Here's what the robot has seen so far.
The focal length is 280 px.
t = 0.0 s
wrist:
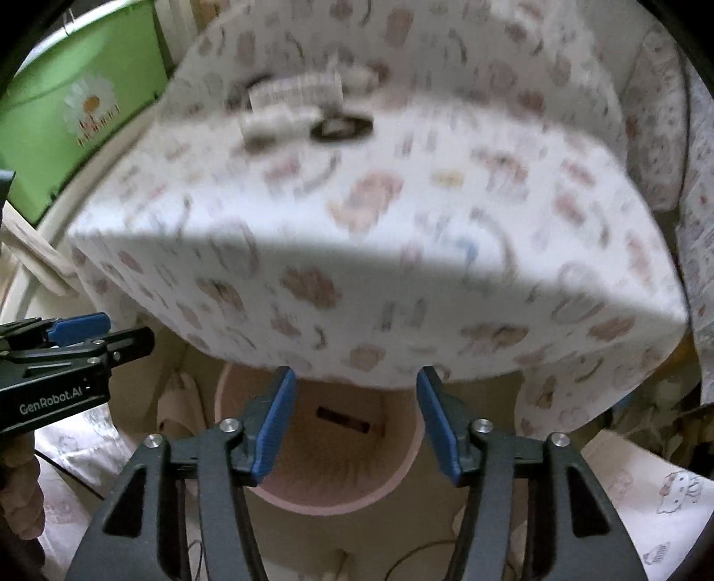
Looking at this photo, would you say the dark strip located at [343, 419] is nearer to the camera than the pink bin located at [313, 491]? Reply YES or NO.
NO
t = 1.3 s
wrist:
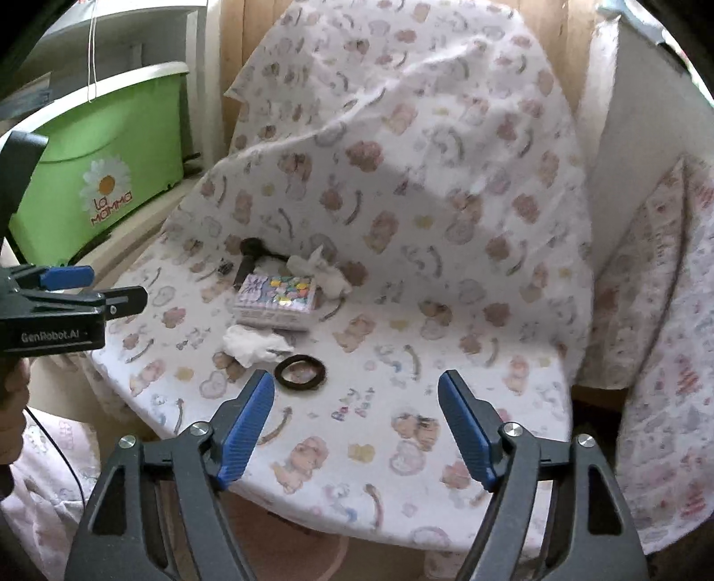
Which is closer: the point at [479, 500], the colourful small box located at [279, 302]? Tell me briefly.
The point at [479, 500].
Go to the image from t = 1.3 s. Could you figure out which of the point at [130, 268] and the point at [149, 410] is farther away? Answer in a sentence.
I think the point at [130, 268].
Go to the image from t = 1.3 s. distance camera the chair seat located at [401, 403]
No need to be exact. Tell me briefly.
About 212 millimeters from the camera.
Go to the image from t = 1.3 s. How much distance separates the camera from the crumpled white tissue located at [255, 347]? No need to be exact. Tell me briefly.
221 millimeters from the camera.
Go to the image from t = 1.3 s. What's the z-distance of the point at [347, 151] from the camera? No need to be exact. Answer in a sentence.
It's about 223 millimeters away.
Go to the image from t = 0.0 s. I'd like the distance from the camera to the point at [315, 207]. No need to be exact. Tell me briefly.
Roughly 124 millimeters from the viewpoint.
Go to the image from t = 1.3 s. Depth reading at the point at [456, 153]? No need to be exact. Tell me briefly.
Somewhere near 224 millimeters.
